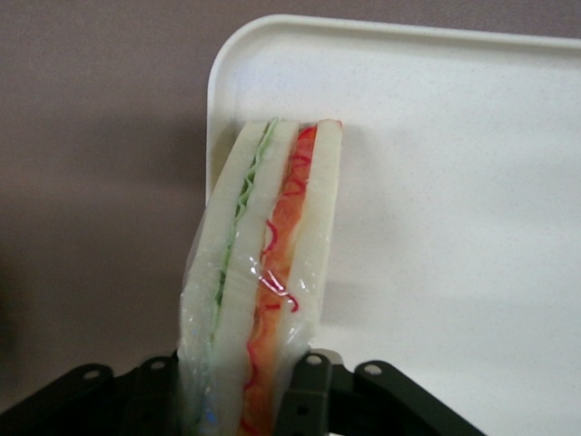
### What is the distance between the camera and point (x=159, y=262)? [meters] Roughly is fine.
Roughly 0.21 m from the viewpoint.

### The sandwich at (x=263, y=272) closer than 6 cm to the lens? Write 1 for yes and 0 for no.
0

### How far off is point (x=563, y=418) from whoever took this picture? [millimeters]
It's 209 mm away.

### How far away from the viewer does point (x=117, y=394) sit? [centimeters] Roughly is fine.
Approximately 11 cm.

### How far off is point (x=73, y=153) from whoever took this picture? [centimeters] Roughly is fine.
About 20 cm.

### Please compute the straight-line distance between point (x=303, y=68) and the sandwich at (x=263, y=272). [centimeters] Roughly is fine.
My estimate is 10 cm.

